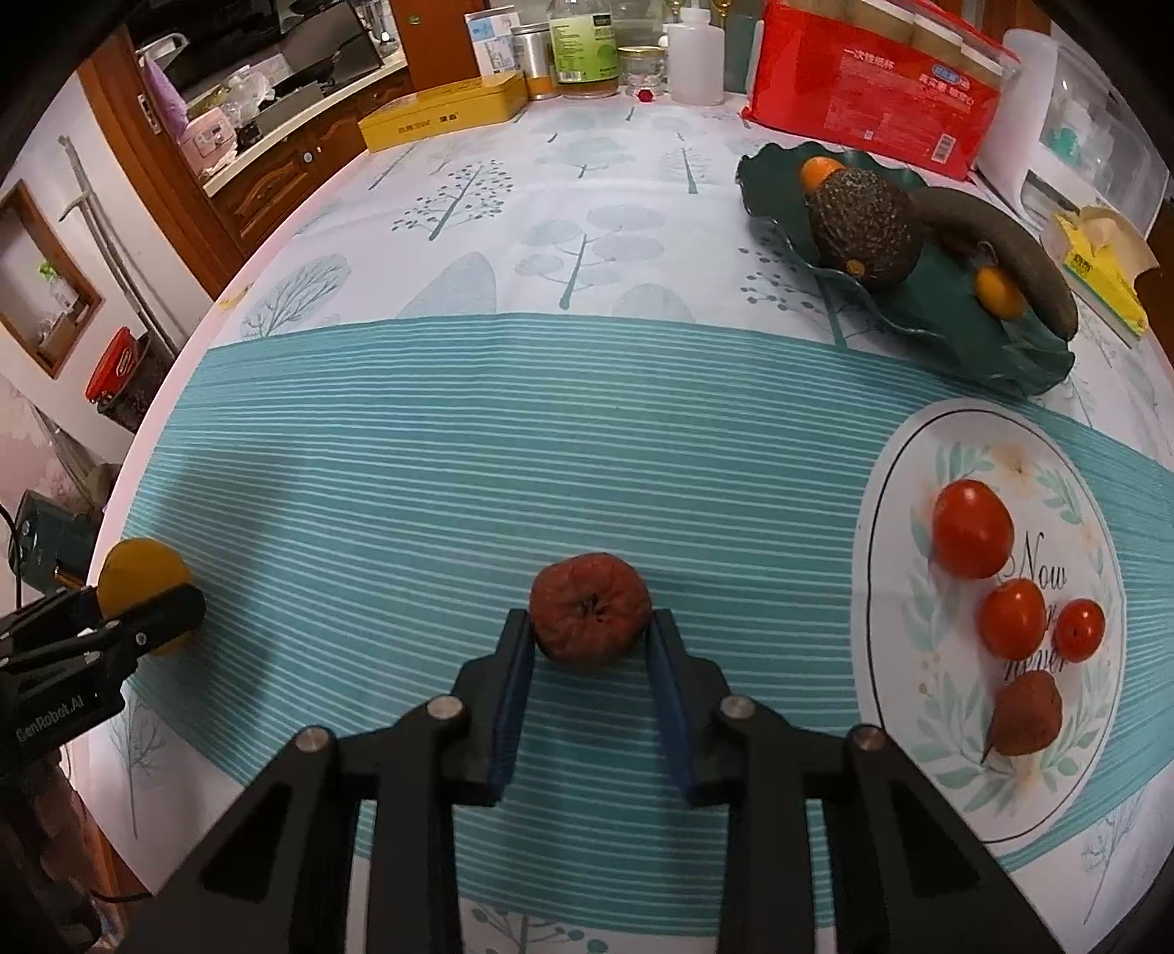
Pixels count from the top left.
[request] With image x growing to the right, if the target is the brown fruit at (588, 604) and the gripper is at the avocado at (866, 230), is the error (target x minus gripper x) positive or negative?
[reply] negative
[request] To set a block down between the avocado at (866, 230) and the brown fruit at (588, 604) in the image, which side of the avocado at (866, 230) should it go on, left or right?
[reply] left
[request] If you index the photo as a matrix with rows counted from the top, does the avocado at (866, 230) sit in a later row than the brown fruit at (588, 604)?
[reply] no
